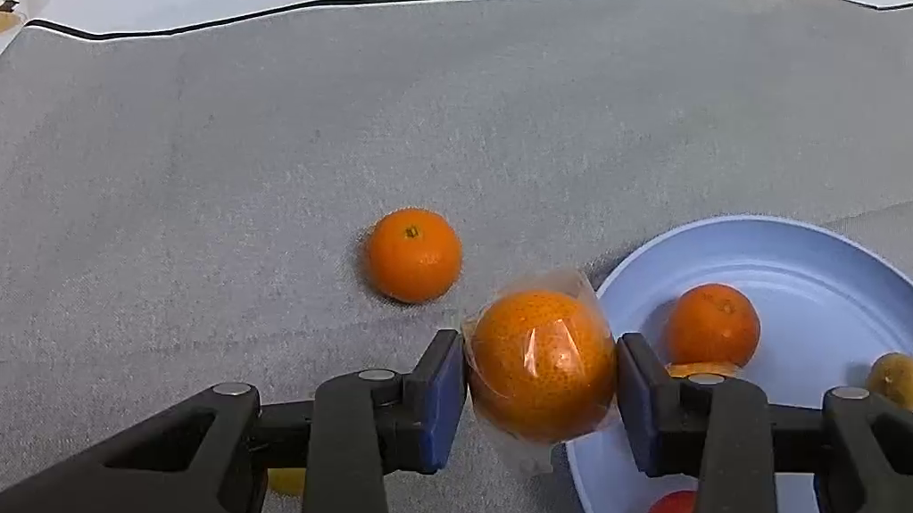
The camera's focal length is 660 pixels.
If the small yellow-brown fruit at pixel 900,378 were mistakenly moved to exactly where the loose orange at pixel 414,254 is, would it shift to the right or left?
left
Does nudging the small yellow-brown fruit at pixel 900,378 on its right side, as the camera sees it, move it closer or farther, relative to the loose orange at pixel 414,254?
closer
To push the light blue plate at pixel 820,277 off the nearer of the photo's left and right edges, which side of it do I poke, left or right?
left
